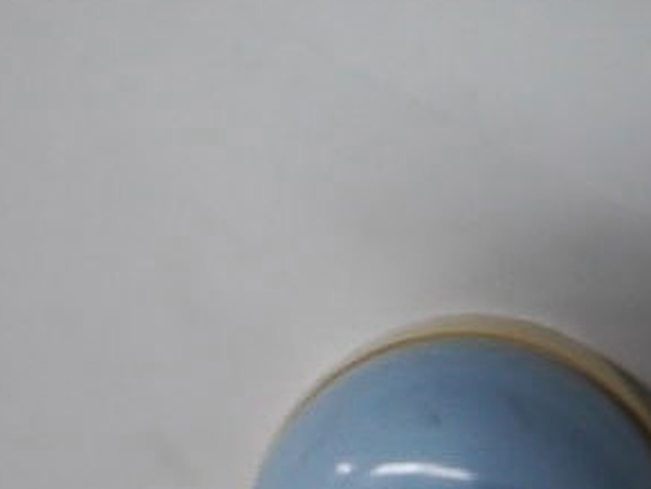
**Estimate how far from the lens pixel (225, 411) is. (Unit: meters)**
0.17 meters

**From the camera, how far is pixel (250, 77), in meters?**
0.17 meters

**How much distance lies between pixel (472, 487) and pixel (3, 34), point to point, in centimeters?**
10 centimeters

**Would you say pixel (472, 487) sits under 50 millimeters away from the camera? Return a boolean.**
false

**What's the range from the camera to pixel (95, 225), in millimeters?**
177 millimeters

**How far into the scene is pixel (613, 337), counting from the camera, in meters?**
0.16 meters

